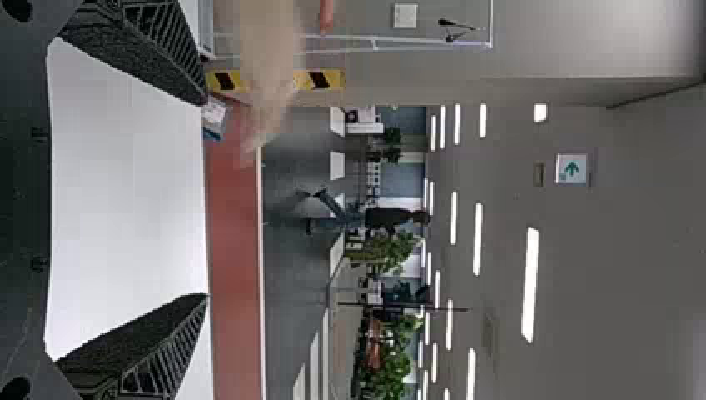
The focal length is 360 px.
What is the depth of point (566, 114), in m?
3.251
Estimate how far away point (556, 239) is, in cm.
339.7
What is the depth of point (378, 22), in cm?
196.3
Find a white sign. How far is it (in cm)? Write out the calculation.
Position in the image: (571, 162)
Edges: (556, 169), (586, 169)
Size in pixels = 586 − 556 = 30 px
Actual size ≈ 22.1 cm
Distance = focal length × actual size ÷ size in pixels = 360 × 22.1 ÷ 30 = 265.2 cm
